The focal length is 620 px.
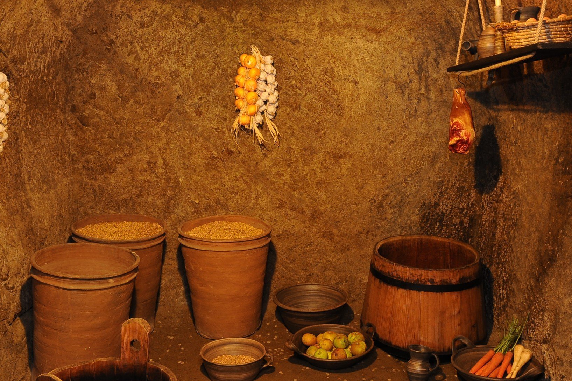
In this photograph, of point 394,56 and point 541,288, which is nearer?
point 541,288

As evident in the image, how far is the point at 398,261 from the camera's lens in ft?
14.5

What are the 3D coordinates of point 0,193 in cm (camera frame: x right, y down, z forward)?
(-163, 2, 355)

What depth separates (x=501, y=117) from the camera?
167 inches

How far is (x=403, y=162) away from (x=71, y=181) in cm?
244

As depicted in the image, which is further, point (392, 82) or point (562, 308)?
point (392, 82)

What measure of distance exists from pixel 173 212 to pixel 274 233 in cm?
79

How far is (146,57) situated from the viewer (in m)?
4.58

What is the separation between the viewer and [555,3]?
3.23m

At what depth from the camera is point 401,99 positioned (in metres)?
4.59

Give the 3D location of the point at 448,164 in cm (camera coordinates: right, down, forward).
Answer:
(120, -19, 458)

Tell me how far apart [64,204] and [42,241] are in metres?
0.44

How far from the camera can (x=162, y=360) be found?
13.4ft

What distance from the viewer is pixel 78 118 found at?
4.51 metres

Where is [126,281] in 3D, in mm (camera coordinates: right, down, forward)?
(-894, 513, 3496)

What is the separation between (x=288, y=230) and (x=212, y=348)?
1243 millimetres

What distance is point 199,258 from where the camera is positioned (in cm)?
421

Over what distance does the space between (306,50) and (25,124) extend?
203 centimetres

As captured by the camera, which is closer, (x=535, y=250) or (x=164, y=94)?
(x=535, y=250)

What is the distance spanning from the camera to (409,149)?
462 cm

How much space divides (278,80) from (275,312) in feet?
5.83
